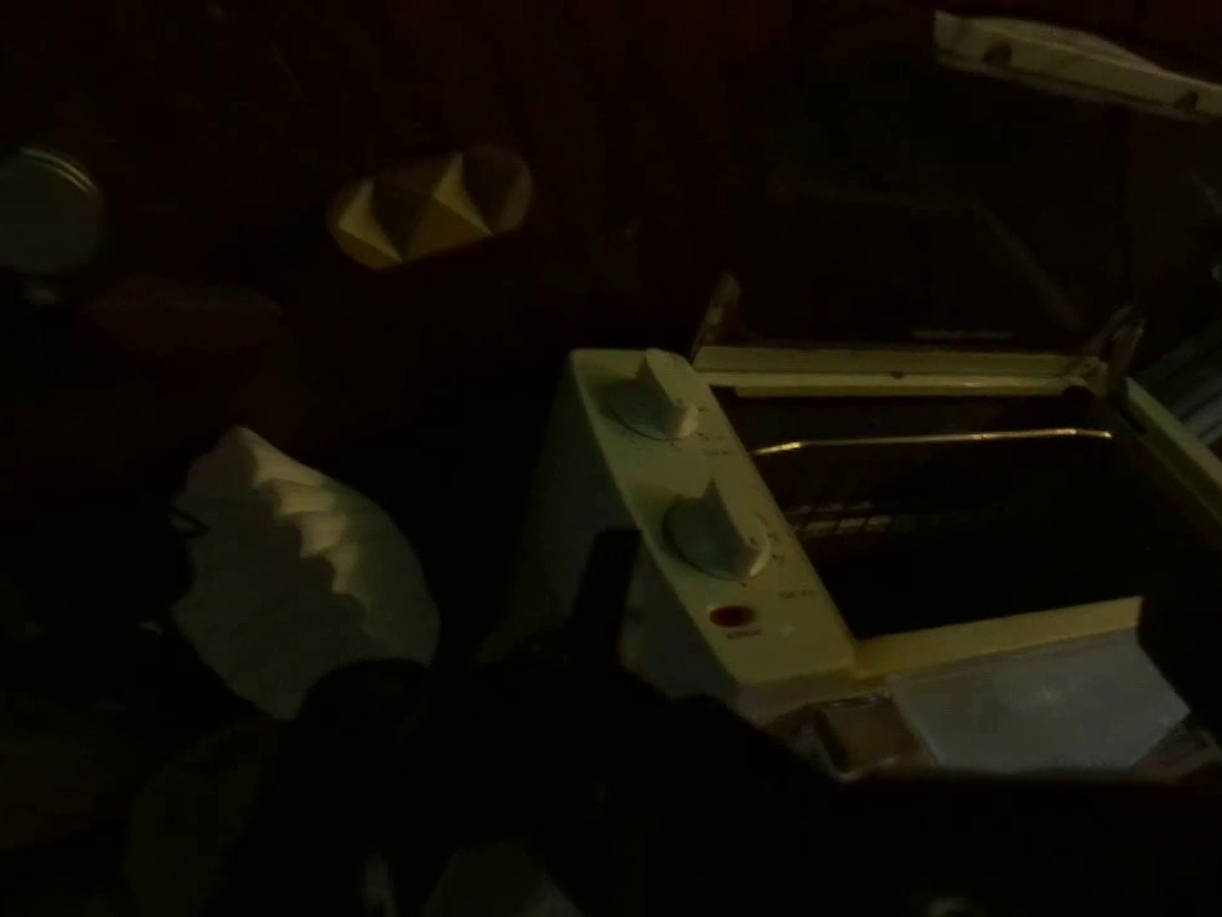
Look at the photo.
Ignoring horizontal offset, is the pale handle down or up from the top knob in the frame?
Up.
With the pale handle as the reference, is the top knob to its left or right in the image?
Left.
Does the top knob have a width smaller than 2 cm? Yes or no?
No.
